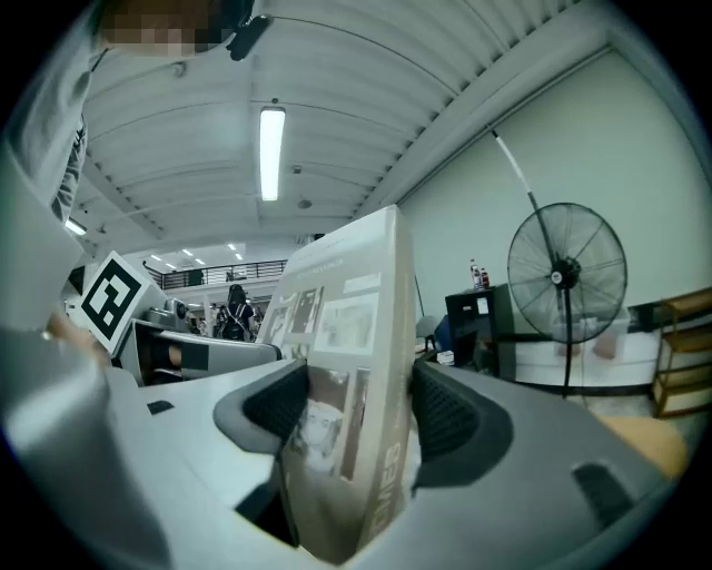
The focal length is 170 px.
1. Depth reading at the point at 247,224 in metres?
2.44
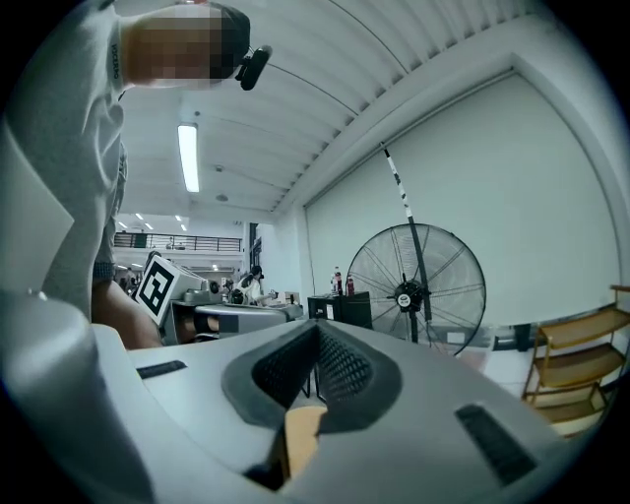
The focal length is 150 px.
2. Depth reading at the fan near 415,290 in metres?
0.66
